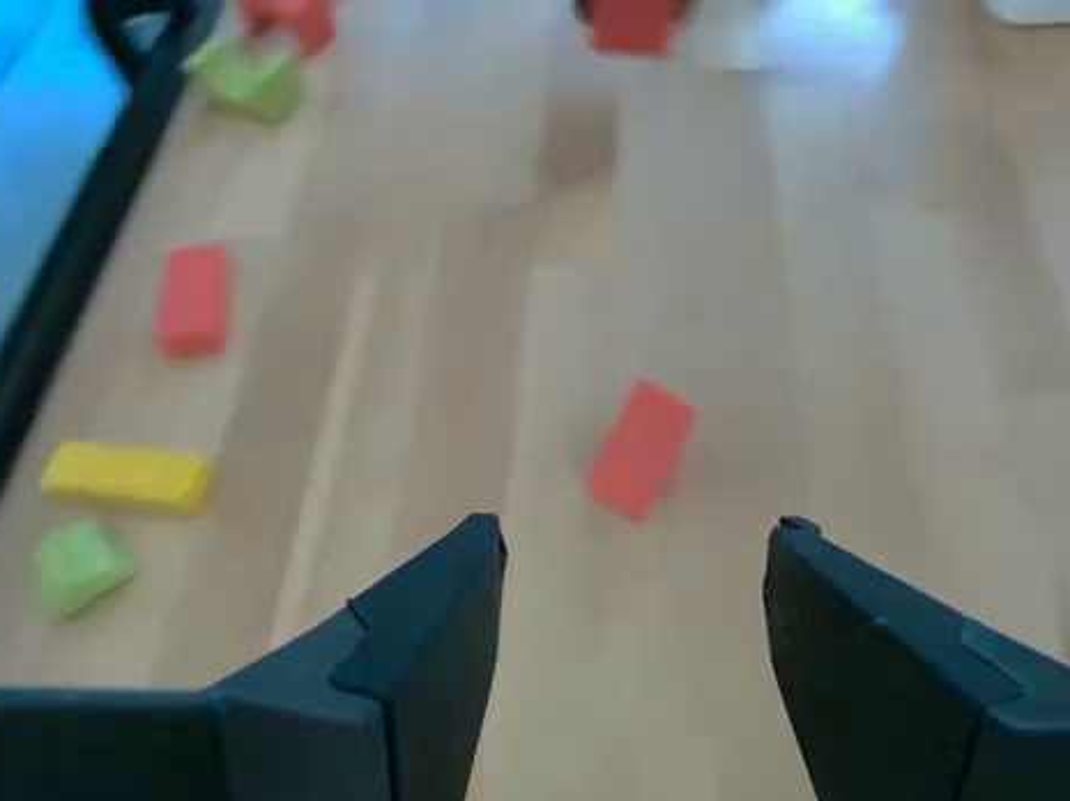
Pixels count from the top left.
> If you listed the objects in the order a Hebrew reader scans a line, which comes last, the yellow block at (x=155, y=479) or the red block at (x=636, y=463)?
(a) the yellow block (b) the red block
a
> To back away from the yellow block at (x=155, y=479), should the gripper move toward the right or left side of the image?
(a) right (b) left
a
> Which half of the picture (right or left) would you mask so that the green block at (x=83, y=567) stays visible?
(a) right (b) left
a
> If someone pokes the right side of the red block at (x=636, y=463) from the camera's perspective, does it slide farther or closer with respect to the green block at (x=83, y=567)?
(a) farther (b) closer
b
